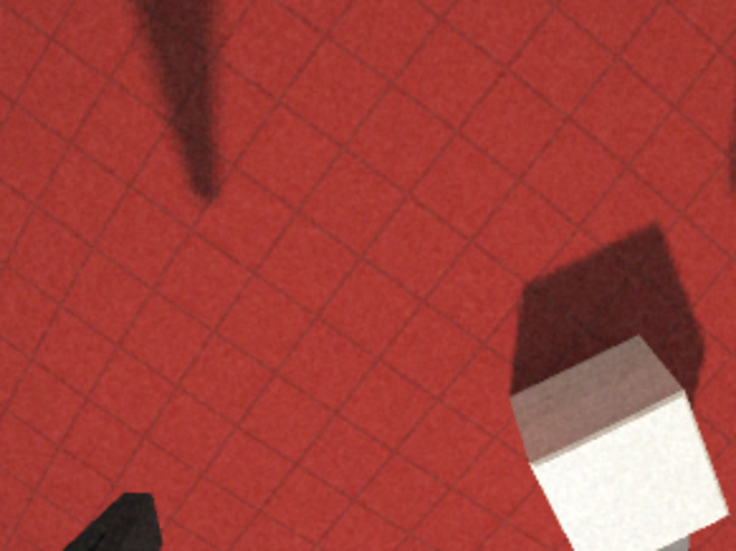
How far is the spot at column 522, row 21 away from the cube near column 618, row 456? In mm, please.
Approximately 77 millimeters
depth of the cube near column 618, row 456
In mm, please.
Approximately 125 millimeters
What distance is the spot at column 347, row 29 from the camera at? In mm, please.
Approximately 136 millimeters
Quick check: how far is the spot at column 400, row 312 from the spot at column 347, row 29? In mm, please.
Approximately 53 millimeters
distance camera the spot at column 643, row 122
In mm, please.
Approximately 138 millimeters
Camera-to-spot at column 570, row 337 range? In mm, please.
Approximately 150 millimeters
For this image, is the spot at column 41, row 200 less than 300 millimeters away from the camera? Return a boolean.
True
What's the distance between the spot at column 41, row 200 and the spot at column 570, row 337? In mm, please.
Approximately 106 millimeters
